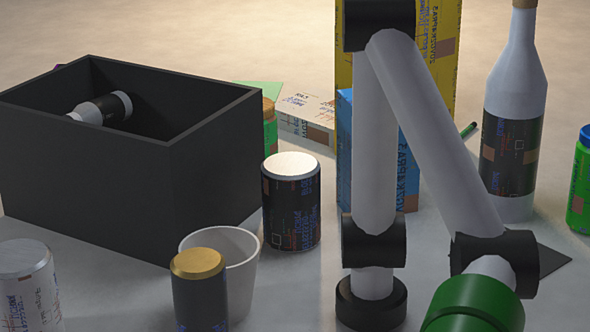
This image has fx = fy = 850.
pixel (x=107, y=52) further from lens than the can @ (x=291, y=201)
Return a boolean.
True
distance from the can @ (x=291, y=201) to the bottle @ (x=513, y=119) in millimetres?
295 millimeters
distance camera the bottle @ (x=513, y=119)
(in millimetres)
1058 millimeters
